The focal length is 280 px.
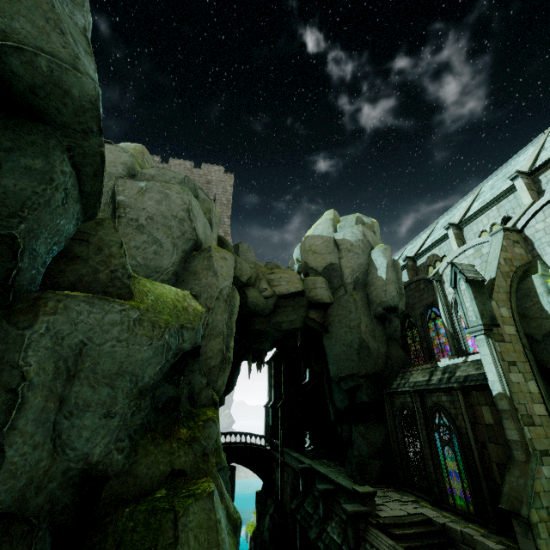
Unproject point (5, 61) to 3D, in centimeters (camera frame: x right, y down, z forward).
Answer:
(-339, -269, 346)

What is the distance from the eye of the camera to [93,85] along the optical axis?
14.4 ft

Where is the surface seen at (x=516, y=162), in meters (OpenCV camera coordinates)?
(20.54, -9.56, 23.44)

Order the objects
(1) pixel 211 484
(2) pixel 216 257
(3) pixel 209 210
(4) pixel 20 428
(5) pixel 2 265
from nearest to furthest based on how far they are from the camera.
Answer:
(4) pixel 20 428, (5) pixel 2 265, (1) pixel 211 484, (2) pixel 216 257, (3) pixel 209 210

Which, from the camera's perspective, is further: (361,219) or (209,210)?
(361,219)

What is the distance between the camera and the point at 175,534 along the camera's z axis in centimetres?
364

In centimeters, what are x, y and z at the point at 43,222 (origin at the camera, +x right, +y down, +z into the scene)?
(-341, -78, 405)

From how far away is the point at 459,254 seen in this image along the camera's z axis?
1958 cm

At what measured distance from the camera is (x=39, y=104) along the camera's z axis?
3912 millimetres

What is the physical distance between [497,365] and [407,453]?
32.0 ft

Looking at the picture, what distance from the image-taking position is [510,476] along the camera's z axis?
10430 millimetres

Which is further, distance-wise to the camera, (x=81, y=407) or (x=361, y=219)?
(x=361, y=219)

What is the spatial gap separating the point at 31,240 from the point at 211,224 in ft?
32.3

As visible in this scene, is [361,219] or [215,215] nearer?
[215,215]

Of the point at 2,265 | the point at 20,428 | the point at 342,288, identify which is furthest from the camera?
the point at 342,288

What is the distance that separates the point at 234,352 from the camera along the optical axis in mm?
21812

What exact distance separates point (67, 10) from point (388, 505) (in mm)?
21768

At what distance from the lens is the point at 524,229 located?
15570 millimetres

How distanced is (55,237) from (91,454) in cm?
347

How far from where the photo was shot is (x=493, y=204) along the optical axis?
68.4 ft

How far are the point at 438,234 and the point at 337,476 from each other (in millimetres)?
23920

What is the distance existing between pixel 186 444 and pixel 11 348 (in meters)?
3.50

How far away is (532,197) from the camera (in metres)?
17.7
